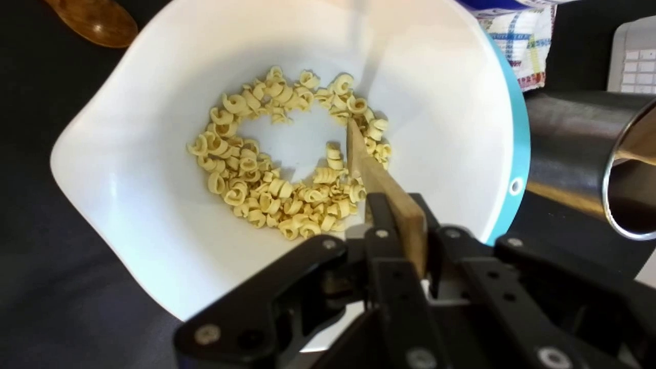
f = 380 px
- Compute the depth of the bowl at pixel (446, 128) in camera coordinates. I need it in inches.
= 13.1
- How far is the spot at (521, 48) from where the picture was taken (inches)?
= 17.1
- How far into the scene is the spot at (295, 210), counting from the camera (inches)?
= 15.5
- Estimate the camera's range to the light wooden spoon at pixel (382, 181). I need it in inches.
= 7.0
- How far is the spot at (572, 32) from where the picture was taken (inches)?
= 18.6
- what is distance of the spot at (57, 286) to the camera
I need it in inches.
= 15.3
